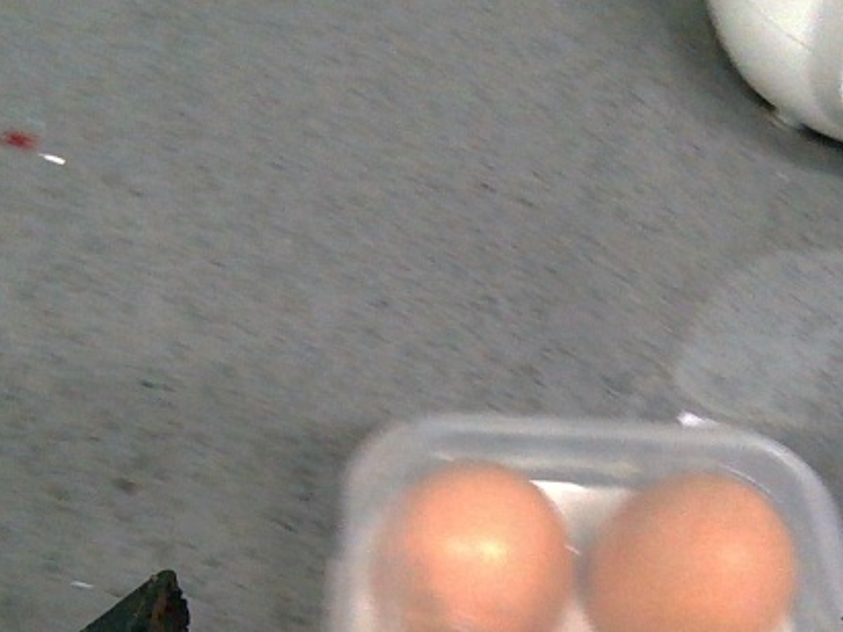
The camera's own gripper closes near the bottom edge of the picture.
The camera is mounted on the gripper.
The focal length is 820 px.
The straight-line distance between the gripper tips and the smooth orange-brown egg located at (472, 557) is 4.5 cm.
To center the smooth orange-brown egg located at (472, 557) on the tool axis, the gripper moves 0.4 cm left and 2.3 cm down.
